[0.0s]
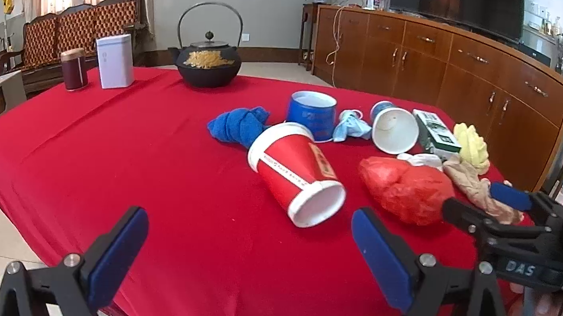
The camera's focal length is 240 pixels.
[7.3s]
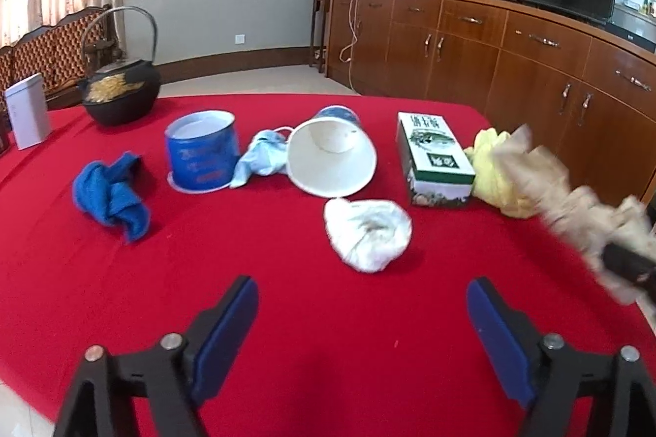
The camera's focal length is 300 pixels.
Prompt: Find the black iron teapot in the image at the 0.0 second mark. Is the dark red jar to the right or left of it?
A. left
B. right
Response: A

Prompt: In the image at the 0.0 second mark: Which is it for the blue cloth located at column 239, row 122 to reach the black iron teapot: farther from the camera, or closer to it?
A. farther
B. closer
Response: A

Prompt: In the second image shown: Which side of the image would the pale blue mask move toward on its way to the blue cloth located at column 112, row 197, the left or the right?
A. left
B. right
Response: A

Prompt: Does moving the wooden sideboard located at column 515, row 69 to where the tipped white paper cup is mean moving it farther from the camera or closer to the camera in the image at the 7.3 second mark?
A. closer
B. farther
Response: A

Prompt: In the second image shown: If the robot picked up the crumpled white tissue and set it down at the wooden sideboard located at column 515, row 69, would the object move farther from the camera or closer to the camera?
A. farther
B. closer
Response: A

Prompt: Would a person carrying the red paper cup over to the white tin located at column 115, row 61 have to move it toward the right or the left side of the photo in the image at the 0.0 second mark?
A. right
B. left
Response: B

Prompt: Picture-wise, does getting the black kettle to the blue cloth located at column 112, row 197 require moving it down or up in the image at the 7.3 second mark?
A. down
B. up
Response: A

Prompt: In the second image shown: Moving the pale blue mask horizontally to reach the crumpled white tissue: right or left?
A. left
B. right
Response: B

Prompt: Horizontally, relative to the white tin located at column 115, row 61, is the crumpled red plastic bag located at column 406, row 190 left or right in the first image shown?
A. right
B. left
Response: A

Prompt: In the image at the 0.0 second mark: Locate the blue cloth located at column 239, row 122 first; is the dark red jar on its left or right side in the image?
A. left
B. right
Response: A

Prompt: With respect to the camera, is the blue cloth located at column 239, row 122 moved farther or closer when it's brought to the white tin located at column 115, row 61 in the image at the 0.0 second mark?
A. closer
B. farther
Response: B

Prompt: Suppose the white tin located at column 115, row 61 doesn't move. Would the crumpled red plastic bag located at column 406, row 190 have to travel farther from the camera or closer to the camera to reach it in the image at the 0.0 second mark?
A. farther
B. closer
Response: A

